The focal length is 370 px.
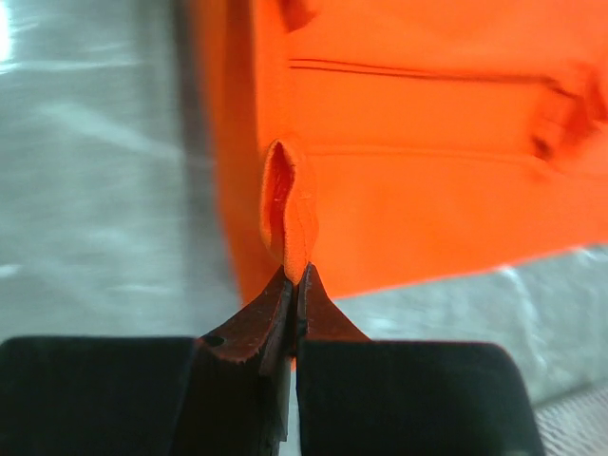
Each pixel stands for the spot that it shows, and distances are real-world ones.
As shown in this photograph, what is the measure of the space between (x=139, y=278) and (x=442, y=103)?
0.716 feet

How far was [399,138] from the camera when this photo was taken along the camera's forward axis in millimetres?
243

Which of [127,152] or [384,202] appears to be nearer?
[127,152]

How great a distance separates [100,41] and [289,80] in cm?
9.2

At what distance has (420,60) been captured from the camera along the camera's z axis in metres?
0.232

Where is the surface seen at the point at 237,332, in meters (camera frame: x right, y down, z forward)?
(-0.016, 0.023, 0.081)

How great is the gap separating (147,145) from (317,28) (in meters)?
0.111

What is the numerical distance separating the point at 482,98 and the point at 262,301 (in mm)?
236

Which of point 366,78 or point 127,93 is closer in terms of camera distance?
point 127,93

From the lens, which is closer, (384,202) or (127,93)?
(127,93)

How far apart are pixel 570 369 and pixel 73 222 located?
504 millimetres

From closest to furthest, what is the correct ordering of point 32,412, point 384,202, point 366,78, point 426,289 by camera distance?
1. point 32,412
2. point 366,78
3. point 384,202
4. point 426,289

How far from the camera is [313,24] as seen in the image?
0.664ft

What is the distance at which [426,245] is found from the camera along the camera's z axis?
27.5 cm

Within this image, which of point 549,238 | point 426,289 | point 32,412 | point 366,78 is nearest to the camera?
point 32,412

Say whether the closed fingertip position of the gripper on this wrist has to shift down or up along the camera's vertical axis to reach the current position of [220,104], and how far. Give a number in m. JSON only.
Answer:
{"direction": "up", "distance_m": 0.080}

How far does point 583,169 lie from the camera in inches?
12.61

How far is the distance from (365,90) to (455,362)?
21.7 cm

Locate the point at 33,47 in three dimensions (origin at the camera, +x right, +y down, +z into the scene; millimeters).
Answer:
(-121, -78, 162)

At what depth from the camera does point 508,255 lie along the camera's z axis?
321 mm

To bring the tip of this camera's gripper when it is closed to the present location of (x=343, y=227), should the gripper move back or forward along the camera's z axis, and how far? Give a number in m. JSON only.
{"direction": "forward", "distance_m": 0.090}

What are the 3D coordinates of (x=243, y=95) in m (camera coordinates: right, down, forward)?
(-0.034, -0.065, 0.185)

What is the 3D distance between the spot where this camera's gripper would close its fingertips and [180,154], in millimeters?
97

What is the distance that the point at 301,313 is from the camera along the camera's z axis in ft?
0.308

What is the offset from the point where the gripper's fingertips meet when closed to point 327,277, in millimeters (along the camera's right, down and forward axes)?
(16, 15, 94)

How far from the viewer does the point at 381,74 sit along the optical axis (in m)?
0.227

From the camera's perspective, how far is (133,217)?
0.194 metres
